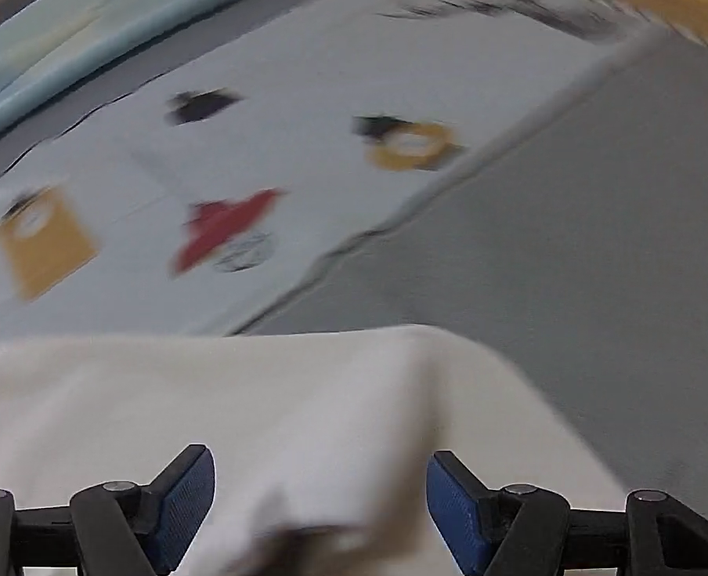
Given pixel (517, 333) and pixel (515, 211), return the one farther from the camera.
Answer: pixel (515, 211)
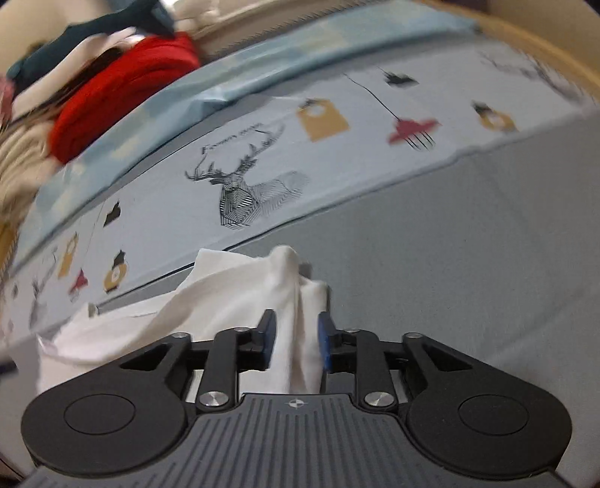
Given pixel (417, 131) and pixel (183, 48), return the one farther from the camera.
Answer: pixel (183, 48)
